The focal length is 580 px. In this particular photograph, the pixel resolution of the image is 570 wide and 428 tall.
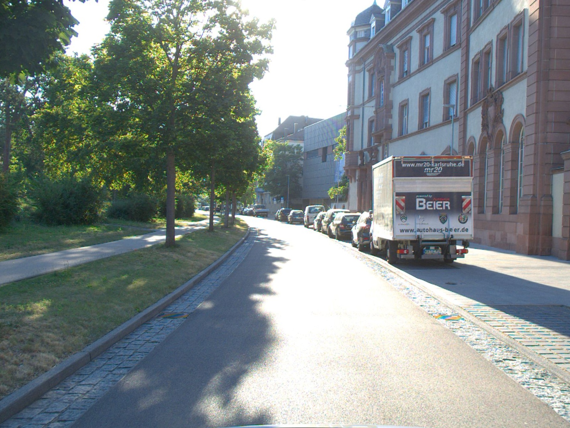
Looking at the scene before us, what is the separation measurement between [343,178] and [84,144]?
34090 millimetres

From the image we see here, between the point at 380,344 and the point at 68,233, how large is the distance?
1929 centimetres

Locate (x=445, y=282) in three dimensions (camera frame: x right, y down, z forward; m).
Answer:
(3.67, 1.49, 13.07)

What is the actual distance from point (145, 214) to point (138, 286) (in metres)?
26.6

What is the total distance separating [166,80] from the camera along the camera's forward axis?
653 inches

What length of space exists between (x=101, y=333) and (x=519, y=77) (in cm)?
2086

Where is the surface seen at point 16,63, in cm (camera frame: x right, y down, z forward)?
(-257, -137, 557)

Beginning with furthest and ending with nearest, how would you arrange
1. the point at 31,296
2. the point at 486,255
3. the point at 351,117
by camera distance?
the point at 351,117
the point at 486,255
the point at 31,296

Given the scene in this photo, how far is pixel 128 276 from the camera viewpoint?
11849 millimetres

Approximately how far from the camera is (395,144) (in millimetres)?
43660

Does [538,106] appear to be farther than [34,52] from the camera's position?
Yes

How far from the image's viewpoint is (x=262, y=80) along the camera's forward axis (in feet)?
56.7

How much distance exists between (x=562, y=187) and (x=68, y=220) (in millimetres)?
20804

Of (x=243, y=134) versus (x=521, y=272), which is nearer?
(x=521, y=272)

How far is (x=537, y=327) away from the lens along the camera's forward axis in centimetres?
789

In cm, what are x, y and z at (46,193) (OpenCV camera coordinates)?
(-1100, -89, 2680)

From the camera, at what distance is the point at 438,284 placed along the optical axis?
1265 centimetres

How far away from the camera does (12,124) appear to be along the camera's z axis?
66.9 m

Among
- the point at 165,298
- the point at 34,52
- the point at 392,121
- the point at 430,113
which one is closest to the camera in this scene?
the point at 34,52

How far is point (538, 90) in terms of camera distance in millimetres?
20846

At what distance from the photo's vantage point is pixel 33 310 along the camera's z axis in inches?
304

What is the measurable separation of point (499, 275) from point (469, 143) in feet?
58.0

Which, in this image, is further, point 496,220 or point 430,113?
point 430,113
